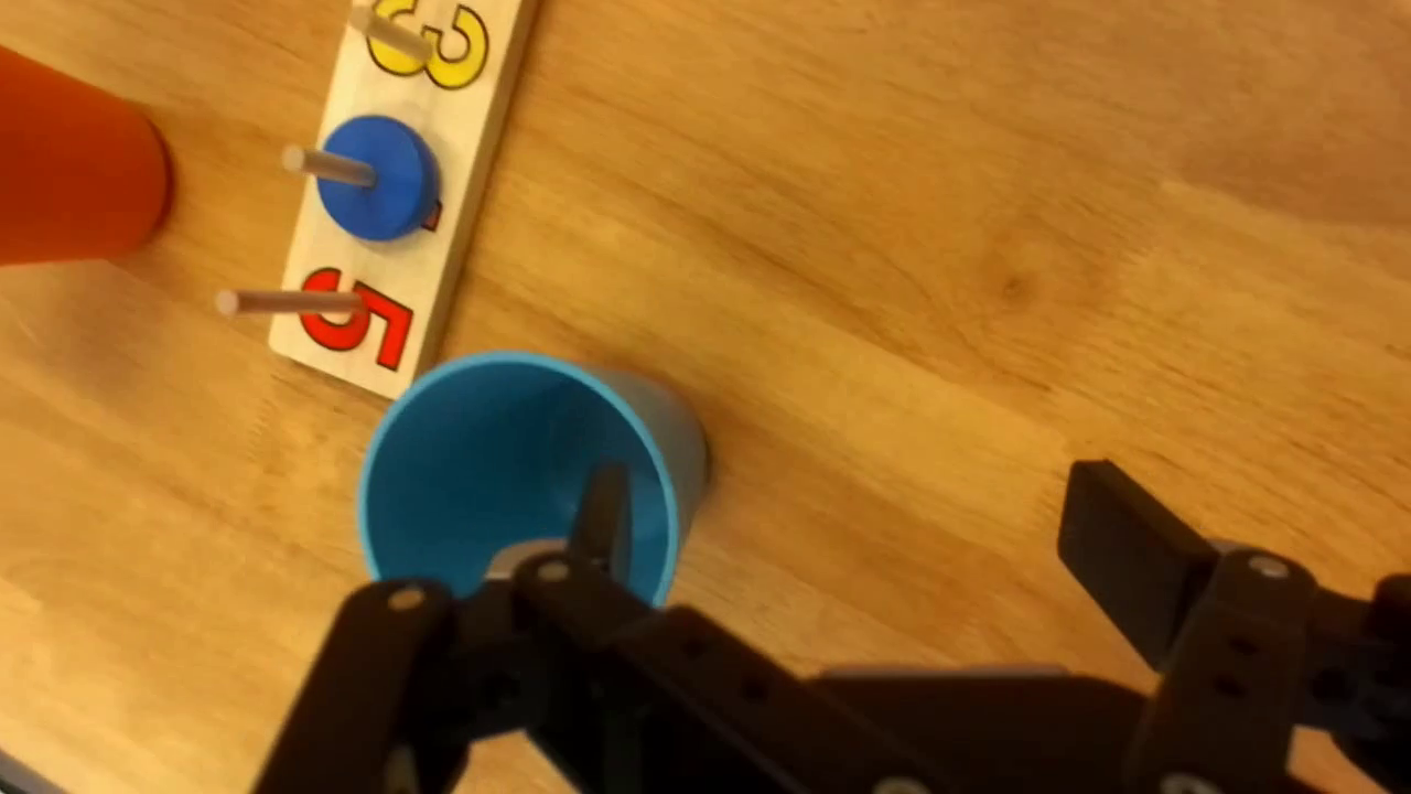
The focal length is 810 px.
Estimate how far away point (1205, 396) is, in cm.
22.6
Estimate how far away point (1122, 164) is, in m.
0.224
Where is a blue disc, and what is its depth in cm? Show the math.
Location: (384, 211)
Edges: (378, 116), (378, 239)
Size in pixels = 239 - 116 = 123 px
Real size ~ 3.7 cm
Distance = focal length * real size / size in pixels = 810 * 3.7 / 123 = 24.4 cm
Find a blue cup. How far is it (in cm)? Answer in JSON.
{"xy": [502, 428], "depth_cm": 23.7}
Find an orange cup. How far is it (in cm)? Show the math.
Location: (85, 174)
Edges: (85, 84), (85, 257)
Size in pixels = 257 - 84 = 173 px
Real size ~ 5.5 cm
Distance = focal length * real size / size in pixels = 810 * 5.5 / 173 = 25.8 cm
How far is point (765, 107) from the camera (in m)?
0.242
